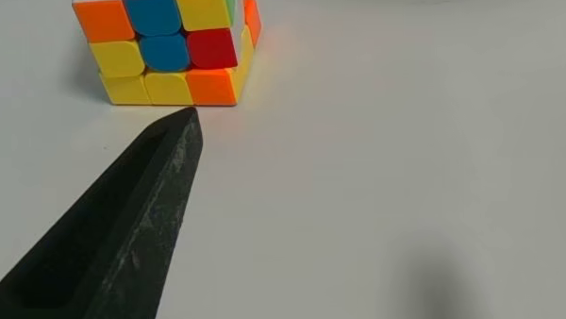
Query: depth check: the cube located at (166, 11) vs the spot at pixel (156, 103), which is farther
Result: the spot at pixel (156, 103)
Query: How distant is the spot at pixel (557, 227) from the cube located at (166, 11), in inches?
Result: 6.5 inches
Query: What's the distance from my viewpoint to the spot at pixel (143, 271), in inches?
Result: 3.7 inches
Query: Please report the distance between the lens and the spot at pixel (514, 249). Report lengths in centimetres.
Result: 20.1 centimetres
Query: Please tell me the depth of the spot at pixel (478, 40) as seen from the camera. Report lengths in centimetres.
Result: 27.4 centimetres
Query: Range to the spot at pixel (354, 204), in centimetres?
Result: 22.4 centimetres
